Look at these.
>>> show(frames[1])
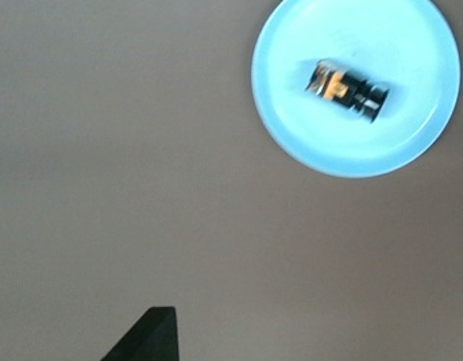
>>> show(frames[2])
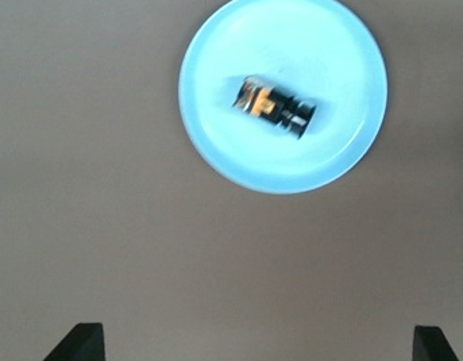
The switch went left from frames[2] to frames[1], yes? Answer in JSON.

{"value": "no"}

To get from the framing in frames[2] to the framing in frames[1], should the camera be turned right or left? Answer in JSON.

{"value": "left"}

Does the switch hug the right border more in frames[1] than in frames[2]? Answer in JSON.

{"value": "yes"}

